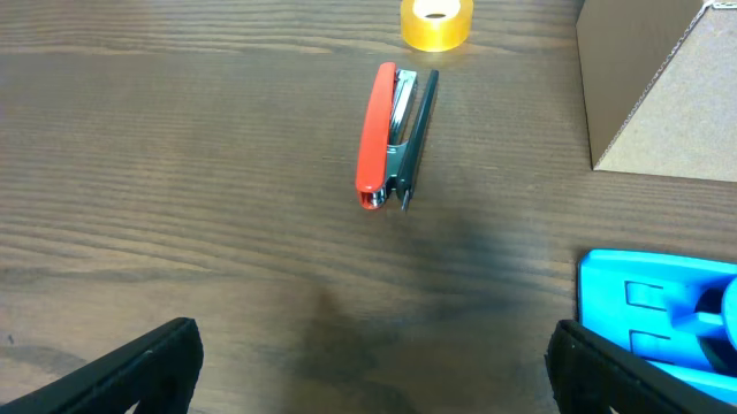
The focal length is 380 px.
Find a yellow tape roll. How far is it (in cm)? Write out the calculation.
Location: (435, 18)
Opposite edges: (401, 25), (470, 25)
Size in pixels = 470 - 401 = 69 px
Actual size ≈ 5.0 cm
Distance = focal length * actual size / size in pixels = 380 * 5.0 / 69 = 27.5 cm
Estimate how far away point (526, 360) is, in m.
0.166
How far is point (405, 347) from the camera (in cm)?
17.4
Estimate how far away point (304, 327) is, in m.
0.184
